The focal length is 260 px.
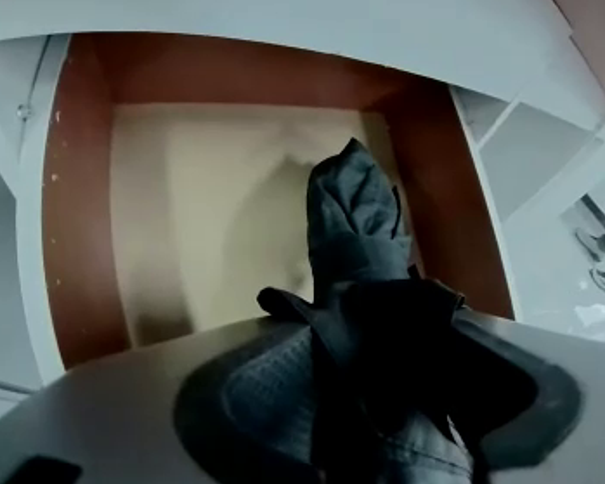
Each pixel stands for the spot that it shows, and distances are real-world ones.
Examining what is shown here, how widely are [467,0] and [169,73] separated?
0.206 meters

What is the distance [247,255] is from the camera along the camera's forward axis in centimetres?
21.8

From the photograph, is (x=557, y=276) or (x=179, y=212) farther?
(x=557, y=276)

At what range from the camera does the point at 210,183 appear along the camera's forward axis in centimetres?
21.2

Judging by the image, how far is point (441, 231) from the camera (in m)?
0.239

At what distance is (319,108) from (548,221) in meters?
1.759

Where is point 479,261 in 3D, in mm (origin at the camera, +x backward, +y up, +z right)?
(-204, -24, 156)

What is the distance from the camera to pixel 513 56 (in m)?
0.102

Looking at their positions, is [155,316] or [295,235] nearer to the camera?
[155,316]

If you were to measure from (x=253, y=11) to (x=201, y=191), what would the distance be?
159mm

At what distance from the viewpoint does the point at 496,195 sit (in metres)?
0.613

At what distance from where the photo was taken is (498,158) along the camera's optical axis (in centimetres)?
57.6

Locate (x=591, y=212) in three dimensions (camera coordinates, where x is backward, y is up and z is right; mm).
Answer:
(-1459, 114, 2566)

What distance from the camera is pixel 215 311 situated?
20.6 centimetres

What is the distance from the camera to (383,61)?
0.097 meters

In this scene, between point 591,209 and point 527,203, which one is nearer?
point 527,203

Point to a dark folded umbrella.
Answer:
(378, 261)
